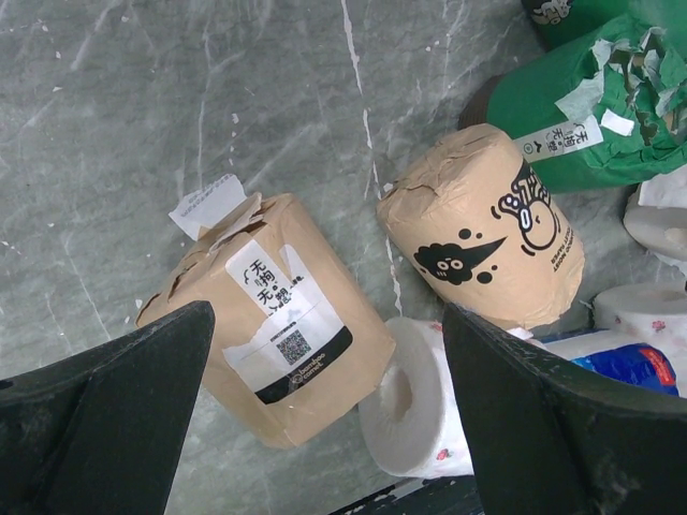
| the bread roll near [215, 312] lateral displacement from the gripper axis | Not in the image |
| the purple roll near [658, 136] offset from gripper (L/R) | Not in this picture |
| cartoon brown roll (x, y) | [483, 241] |
| the green roll near [580, 118] fingertip range | 20.9 cm |
